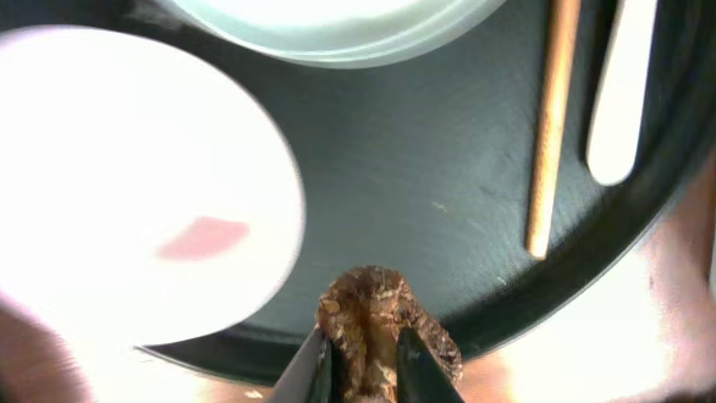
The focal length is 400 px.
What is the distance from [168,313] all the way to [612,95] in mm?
251

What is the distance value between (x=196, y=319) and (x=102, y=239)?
0.06 m

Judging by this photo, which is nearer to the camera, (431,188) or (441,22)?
(441,22)

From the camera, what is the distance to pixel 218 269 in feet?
0.69

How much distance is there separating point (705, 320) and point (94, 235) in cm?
36.5

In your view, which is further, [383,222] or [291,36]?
[383,222]

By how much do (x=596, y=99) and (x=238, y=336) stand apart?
22.2 centimetres

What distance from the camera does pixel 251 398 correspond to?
9.65 inches

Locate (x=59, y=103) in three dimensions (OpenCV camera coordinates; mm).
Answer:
(-131, -43, 177)

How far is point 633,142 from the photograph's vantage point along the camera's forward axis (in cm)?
18.9

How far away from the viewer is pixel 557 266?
214 mm

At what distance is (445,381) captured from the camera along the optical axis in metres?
0.07

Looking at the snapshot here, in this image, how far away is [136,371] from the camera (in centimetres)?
23.4

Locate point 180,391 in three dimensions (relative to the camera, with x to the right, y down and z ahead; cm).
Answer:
(-10.8, 11.6, 24.1)

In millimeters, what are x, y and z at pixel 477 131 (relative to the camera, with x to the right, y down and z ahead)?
(58, -34, 192)

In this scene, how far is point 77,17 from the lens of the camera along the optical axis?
168mm

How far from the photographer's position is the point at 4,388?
0.23 m

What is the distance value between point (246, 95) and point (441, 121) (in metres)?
0.09

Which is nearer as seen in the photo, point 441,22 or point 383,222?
point 441,22

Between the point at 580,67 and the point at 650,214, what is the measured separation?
0.265ft

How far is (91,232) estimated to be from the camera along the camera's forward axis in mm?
200
